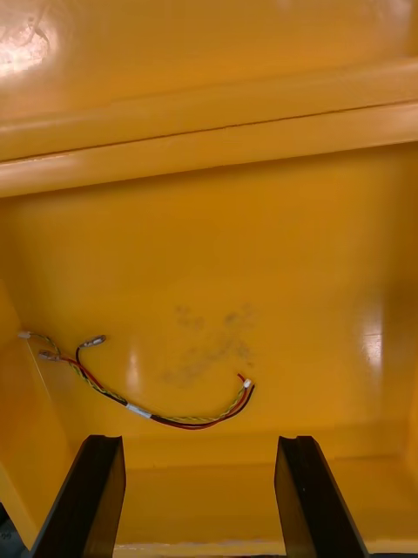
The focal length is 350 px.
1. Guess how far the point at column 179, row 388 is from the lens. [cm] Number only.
27.8
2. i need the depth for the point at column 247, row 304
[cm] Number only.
24.5
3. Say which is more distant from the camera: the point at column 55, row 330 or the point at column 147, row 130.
point at column 55, row 330
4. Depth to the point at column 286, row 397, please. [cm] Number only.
27.9
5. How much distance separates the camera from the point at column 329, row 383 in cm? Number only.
27.2
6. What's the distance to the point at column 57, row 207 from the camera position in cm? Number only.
22.2
